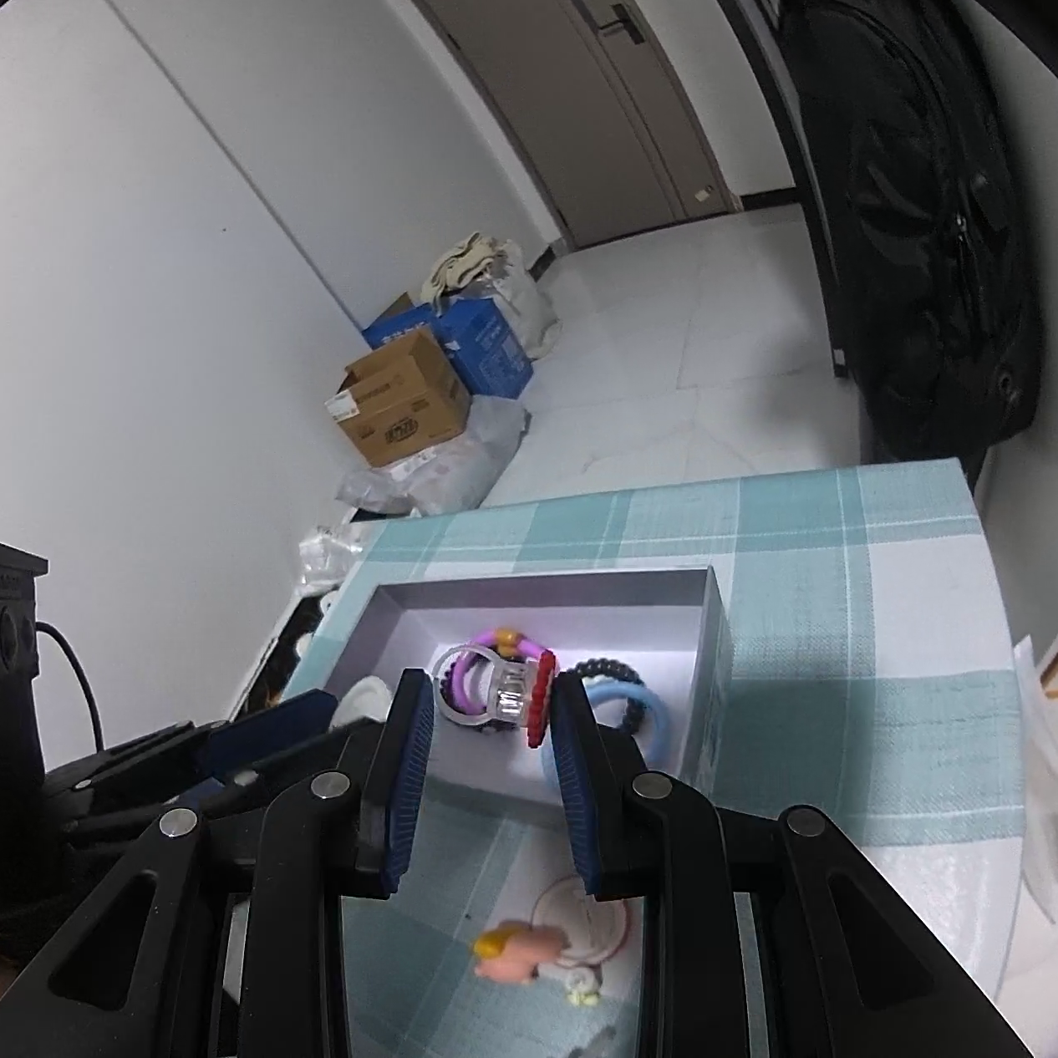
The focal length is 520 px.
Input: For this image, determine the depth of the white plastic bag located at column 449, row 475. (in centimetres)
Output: 108.4
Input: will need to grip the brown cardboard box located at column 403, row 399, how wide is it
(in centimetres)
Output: 28.6
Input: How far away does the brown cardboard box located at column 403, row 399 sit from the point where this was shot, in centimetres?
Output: 108.4
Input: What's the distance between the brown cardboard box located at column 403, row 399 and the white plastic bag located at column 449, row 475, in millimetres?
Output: 199
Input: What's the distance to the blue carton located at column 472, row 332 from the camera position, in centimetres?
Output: 123.3
